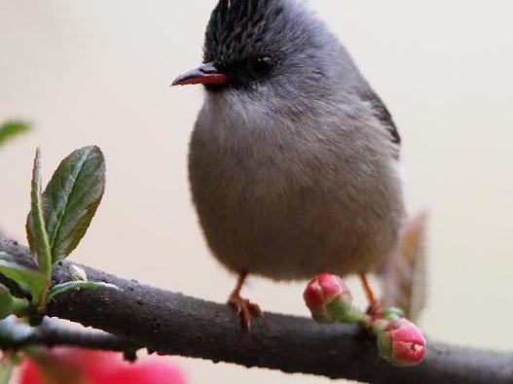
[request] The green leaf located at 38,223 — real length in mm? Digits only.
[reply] 27
